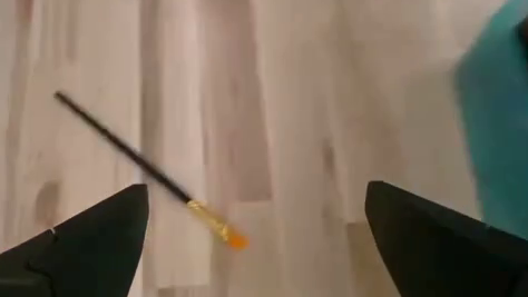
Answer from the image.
**Question:** Say the move that gets the fingers lined up with the paintbrush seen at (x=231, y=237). Use a full sentence.
**Answer:** Relative to where the gripper currently aims, the paintbrush lies 10mm left and 89mm down.

**Question:** How far must the jaws travel forward to reach the level of the paintbrush? Use a full sentence.
**Answer:** For the fingertips to be even with the paintbrush, the arm must advance 98mm.

